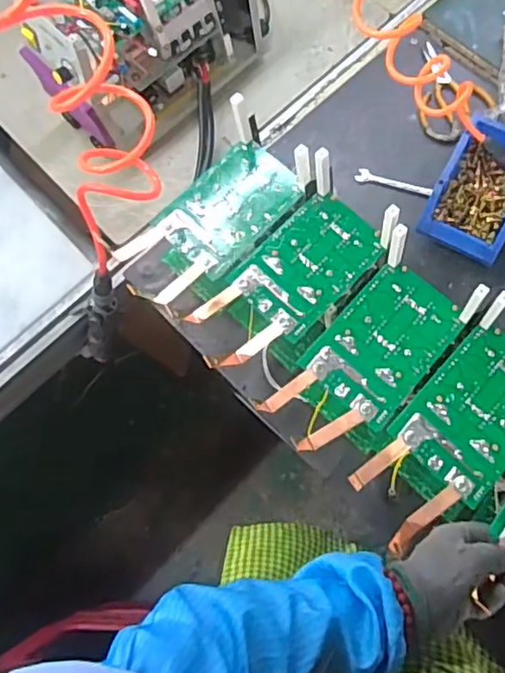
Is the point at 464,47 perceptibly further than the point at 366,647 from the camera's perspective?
Yes

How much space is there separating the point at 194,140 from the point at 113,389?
868 millimetres

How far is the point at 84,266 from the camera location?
0.88 m

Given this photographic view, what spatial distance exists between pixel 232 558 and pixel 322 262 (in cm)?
40.0

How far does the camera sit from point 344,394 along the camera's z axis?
0.63 meters

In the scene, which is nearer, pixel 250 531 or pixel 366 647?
pixel 366 647

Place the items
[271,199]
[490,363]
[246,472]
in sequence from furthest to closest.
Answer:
[246,472] > [271,199] > [490,363]

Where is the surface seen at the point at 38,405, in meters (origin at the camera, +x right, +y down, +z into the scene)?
(-0.501, 0.149, 1.542)

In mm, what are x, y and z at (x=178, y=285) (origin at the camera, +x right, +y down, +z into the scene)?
(-79, -64, 689)

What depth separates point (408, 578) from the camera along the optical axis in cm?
51.3

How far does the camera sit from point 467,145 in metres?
0.76

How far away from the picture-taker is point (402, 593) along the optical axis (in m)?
0.51

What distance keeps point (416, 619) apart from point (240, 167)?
20.23 inches

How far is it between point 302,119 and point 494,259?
1.211 feet

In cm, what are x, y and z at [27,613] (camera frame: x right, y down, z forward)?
(-50.0, 61.9, 154.2)

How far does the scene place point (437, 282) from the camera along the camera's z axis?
30.98 inches

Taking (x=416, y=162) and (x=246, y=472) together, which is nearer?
(x=416, y=162)

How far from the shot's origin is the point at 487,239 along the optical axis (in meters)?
0.74

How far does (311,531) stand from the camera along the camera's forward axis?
0.86 m

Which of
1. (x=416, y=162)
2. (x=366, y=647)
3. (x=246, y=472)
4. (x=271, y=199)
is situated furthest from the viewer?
(x=246, y=472)

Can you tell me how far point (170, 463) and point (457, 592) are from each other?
1010 mm

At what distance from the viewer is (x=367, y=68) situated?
879 mm

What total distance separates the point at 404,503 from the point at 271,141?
545 mm
